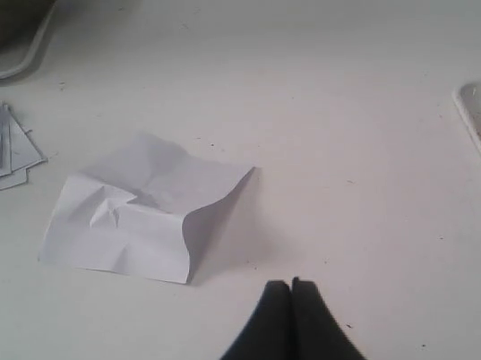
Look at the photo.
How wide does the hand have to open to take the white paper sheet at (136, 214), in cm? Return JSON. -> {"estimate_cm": 10.7}
